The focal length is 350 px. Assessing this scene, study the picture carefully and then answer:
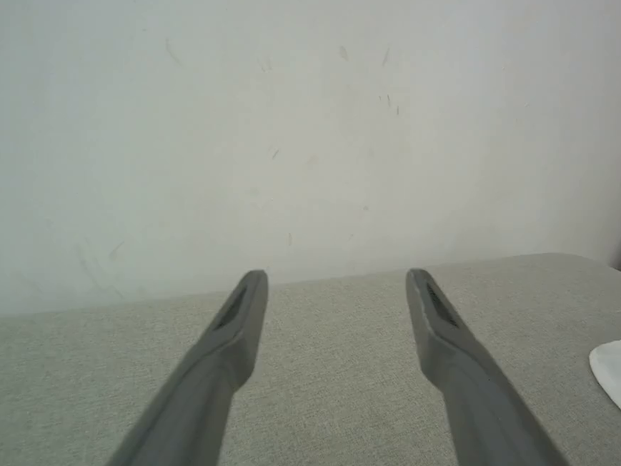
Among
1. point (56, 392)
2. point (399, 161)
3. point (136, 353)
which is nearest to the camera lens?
point (56, 392)

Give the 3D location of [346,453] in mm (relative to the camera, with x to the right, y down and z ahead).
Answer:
(22, 138, 218)

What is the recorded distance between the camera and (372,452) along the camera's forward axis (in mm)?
218

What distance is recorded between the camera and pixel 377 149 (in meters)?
0.487

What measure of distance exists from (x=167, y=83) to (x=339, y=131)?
21.1 cm

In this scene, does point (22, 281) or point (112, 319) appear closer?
point (112, 319)

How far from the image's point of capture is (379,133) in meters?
0.478

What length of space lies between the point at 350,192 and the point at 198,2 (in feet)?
0.940

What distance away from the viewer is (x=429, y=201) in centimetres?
54.1

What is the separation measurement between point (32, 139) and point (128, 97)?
109 mm

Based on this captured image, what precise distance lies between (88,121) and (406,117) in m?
0.382

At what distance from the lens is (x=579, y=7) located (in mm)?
445

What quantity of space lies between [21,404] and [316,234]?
361mm

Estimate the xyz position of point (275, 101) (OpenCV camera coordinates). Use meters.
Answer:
(-0.043, -0.164, 0.443)

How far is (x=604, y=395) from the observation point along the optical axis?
0.820ft

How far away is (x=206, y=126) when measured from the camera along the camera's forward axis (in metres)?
0.439

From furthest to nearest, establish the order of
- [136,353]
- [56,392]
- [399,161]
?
[399,161]
[136,353]
[56,392]

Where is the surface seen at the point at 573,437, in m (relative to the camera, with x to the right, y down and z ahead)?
(0.183, 0.144, 0.222)

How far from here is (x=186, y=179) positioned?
46.3 centimetres

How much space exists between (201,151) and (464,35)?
371 mm

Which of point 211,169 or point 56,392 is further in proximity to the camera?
point 211,169

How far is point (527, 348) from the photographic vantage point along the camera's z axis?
11.82 inches
